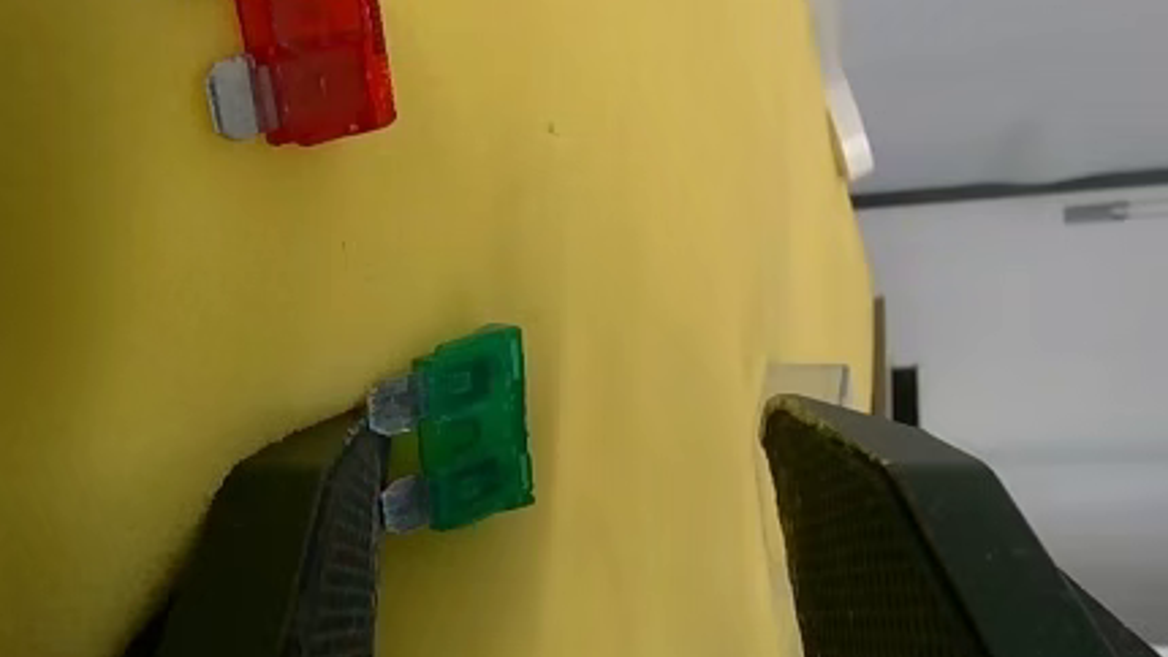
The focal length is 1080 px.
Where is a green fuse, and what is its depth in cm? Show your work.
Pixel: (465, 427)
Endpoints: (442, 346), (455, 528)
Size in pixels = sqrt((455 - 442)**2 + (528 - 346)**2) = 182 px
Physical size ~ 1.7 cm
Depth = focal length * physical size / size in pixels = 1080 * 1.7 / 182 = 10.1 cm
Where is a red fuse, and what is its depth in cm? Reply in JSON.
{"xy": [300, 4], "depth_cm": 8.3}
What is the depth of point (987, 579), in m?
0.062
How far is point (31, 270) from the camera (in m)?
0.065
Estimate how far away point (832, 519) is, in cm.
8.3
